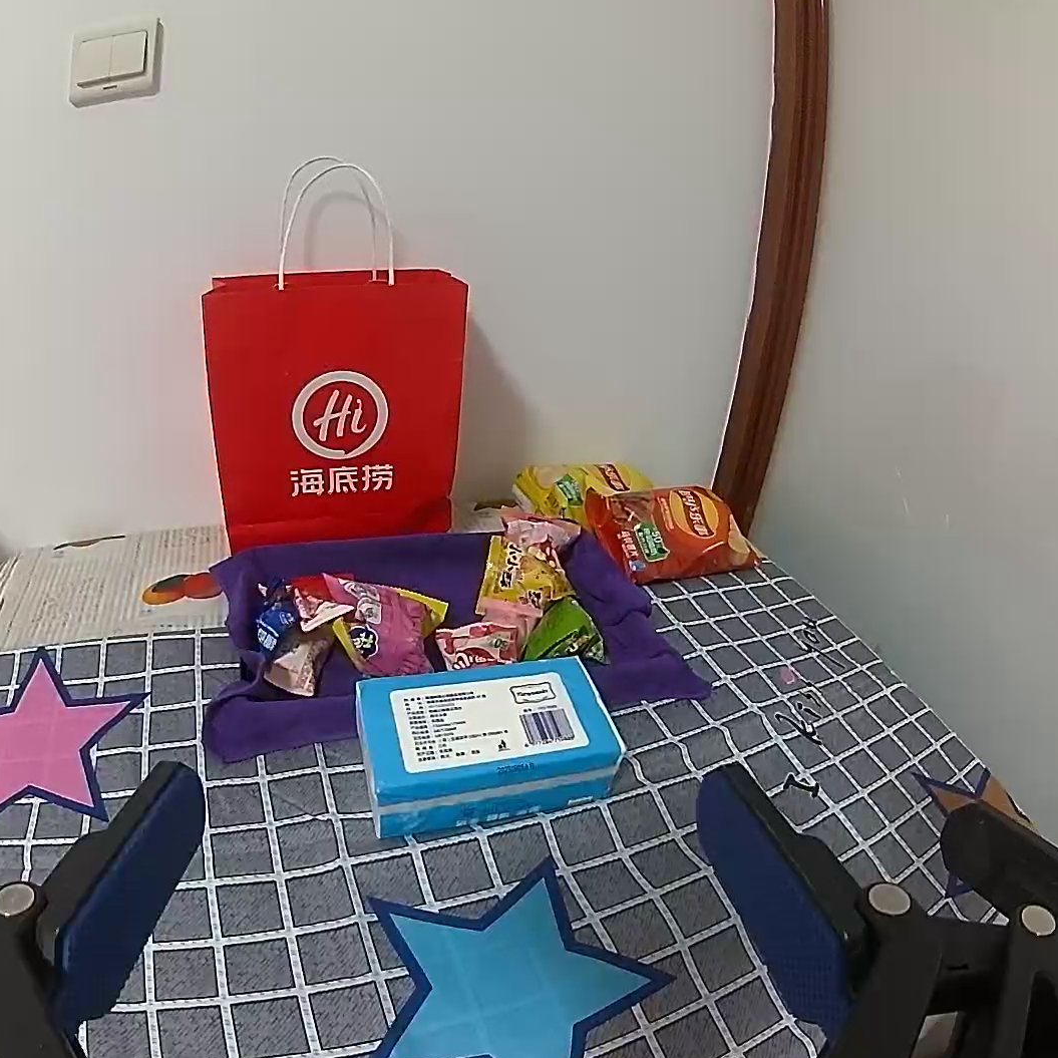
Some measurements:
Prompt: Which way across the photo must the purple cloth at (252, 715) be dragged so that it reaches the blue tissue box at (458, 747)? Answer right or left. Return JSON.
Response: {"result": "right"}

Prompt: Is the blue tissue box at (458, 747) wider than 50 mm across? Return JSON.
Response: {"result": true}

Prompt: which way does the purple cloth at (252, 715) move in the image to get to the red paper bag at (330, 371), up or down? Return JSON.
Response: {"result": "up"}

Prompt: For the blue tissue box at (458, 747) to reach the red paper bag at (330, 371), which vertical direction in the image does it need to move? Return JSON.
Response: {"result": "up"}

